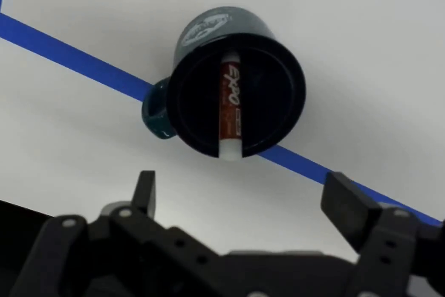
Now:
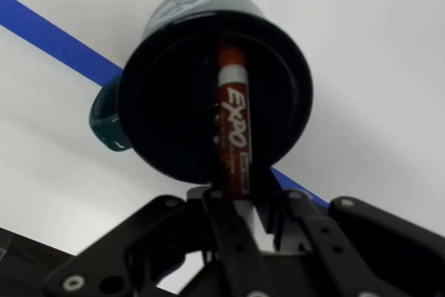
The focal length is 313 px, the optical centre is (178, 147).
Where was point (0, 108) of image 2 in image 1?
[69, 128]
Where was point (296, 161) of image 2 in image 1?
[307, 142]
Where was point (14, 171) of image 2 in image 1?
[81, 175]
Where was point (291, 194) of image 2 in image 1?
on the gripper
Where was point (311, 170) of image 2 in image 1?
[321, 148]
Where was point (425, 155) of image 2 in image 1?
[419, 124]
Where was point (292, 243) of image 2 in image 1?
on the gripper
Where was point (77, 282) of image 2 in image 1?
on the gripper
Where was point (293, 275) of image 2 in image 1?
on the gripper
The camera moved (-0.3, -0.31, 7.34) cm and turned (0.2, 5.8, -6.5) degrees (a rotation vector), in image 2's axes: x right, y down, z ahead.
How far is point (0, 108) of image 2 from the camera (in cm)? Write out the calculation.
Same point in image 1: (69, 128)
Lens distortion: small
With the camera's turn undone = (69, 128) rotated by (-0.2, -5.8, 6.5) degrees = (35, 114)
Disparity in x = 35 - 0 = 35 px
Pixels from centre = 35 - 178 = -143 px
Depth = (focal length * move right - pixels from centre * move ahead) / disparity = (313 * (-0.3) - (-143) * 7.34) / 35 = (-93.9 - (-1049.62)) / 35 = 955.72 / 35 = 27.3 cm
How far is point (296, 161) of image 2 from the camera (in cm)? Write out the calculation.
Same point in image 1: (307, 142)
Lens distortion: small
With the camera's turn undone = (307, 142) rotated by (-0.2, -5.8, 6.5) degrees = (271, 156)
Disparity in x = 271 - 296 = -25 px
Pixels from centre = 271 - 178 = 93 px
Depth = (focal length * move right - pixels from centre * move ahead) / disparity = (313 * (-0.3) - 93 * 7.34) / (-25) = (-93.9 - 682.62) / (-25) = -776.52 / (-25) = 31.1 cm
